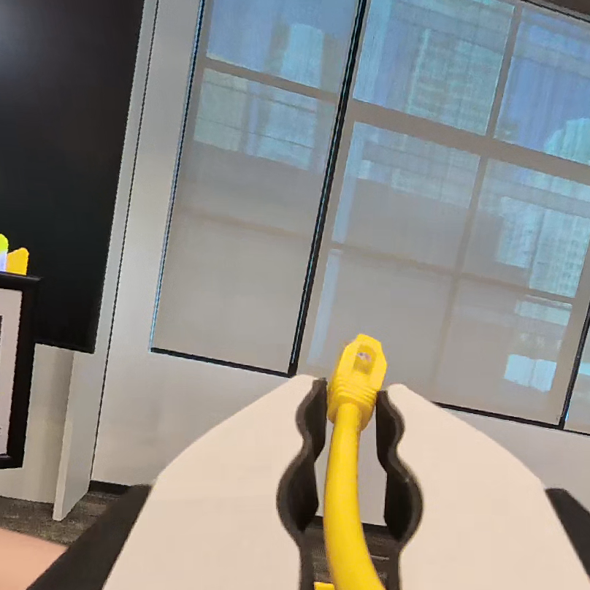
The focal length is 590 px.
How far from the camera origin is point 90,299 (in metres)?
1.519

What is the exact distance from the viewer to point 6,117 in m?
1.524

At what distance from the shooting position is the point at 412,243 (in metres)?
3.144

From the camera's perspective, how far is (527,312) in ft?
10.338

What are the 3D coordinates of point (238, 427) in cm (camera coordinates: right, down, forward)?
(-1.0, 2.6, 11.0)

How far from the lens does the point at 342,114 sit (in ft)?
10.333

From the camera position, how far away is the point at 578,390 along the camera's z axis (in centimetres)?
313.4

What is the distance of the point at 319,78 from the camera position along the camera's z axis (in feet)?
10.333

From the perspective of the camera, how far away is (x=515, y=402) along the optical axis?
3119mm

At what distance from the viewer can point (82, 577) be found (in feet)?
0.251
